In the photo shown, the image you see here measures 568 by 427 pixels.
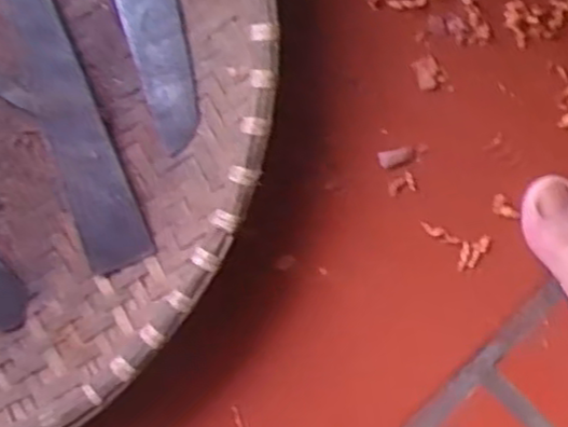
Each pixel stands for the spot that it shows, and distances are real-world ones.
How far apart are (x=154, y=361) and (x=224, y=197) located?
0.065 m

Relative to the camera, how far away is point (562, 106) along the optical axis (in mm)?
311

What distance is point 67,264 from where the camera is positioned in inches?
12.03

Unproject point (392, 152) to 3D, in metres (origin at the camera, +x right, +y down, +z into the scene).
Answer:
(0.044, -0.024, 0.313)

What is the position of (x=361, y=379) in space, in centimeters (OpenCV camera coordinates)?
(3.3, 7.0, 33.2)

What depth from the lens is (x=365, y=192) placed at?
1.033 feet

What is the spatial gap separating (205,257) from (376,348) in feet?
0.297

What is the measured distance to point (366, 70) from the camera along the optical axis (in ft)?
1.009

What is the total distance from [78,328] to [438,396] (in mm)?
149

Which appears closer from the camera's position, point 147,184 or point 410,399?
point 147,184

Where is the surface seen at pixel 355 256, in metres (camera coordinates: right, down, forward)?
(0.029, 0.017, 0.320)

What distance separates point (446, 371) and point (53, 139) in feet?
0.604

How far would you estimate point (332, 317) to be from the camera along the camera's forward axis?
0.324 meters

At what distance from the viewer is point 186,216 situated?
30.2 cm

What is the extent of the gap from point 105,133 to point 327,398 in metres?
0.141

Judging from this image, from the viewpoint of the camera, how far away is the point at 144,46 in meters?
0.298

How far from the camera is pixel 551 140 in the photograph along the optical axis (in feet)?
1.027

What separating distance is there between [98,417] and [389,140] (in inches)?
5.95

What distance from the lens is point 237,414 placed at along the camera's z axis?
1.071 feet

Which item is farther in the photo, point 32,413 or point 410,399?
point 410,399
